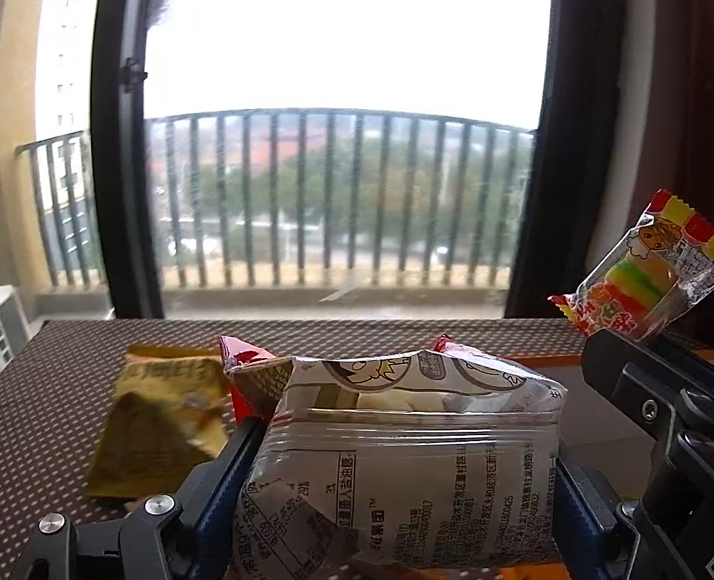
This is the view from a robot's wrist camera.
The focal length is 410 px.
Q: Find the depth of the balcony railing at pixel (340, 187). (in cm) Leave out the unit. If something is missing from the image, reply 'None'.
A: 68.4
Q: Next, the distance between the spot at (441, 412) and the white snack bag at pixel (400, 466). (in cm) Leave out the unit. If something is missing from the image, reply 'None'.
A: 1.5
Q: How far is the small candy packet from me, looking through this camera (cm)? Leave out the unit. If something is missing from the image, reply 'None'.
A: 10.1
